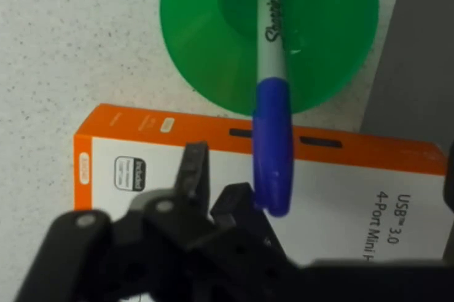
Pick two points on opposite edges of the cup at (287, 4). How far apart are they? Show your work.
Actual span ≈ 7.8 cm
Edge pixels: (159, 12), (378, 0)
Span in pixels = √((378 − 159)² + (12 − 0)²) = 219 px
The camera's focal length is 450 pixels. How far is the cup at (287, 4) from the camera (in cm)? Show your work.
Distance = focal length × actual span ÷ span in pixels = 450 × 7.8 ÷ 219 = 16.0 cm
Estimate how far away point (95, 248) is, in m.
0.10
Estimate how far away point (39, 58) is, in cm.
25.5
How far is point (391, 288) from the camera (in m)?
0.09
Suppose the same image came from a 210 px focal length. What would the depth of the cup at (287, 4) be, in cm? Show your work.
Distance = focal length × actual span ÷ span in pixels = 210 × 7.8 ÷ 219 = 7.5 cm
